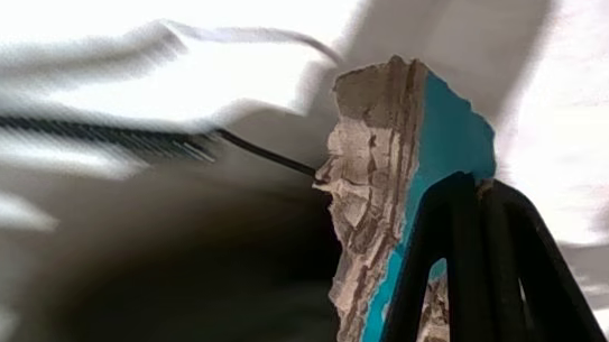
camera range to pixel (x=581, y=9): 0.639 meters.
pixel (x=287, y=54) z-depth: 0.578 meters.
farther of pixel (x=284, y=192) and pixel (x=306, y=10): Pixel (x=284, y=192).
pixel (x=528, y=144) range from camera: 0.724 meters.
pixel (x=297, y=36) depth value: 0.571 meters.
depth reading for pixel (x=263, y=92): 0.592 meters.
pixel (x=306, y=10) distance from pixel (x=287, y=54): 0.037 meters.
